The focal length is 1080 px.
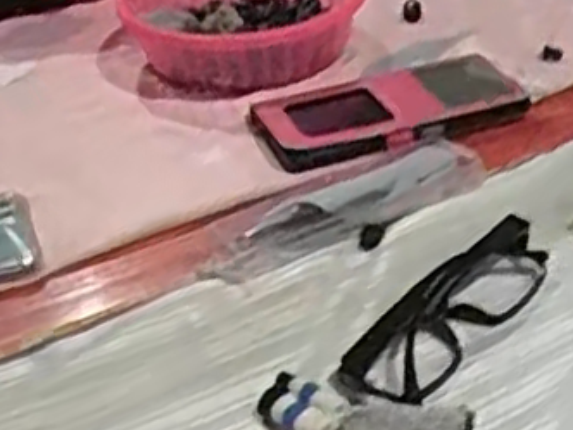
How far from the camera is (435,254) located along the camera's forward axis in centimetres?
52.9

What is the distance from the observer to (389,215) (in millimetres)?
575

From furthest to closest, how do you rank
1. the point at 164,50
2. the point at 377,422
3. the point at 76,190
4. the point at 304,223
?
1. the point at 164,50
2. the point at 76,190
3. the point at 304,223
4. the point at 377,422

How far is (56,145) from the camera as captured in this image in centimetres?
67.7

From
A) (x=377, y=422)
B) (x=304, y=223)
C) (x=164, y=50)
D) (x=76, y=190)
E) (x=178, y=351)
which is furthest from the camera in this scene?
(x=164, y=50)

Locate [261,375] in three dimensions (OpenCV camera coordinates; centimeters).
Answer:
(-1.1, 7.4, 49.5)

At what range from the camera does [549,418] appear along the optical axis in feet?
1.491

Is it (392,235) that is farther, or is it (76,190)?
(76,190)

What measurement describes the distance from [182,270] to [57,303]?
6.7cm

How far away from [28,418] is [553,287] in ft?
0.840

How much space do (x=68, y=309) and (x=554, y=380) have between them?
249 millimetres

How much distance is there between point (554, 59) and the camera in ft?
2.495

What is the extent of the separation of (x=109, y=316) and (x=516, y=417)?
21.4 centimetres

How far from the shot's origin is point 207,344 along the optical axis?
50.6 cm

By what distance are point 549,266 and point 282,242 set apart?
136 mm

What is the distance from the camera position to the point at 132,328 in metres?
0.527

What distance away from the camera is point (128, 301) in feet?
1.850

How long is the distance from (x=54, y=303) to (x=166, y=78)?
30.0 cm

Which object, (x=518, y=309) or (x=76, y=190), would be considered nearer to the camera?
(x=518, y=309)

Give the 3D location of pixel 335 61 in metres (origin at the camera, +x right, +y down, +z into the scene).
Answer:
(0.037, -0.114, 0.803)

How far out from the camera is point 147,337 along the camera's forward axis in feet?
1.694

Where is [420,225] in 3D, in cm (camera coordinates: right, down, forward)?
(7.0, 0.5, 56.1)

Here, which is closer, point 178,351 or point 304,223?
point 178,351
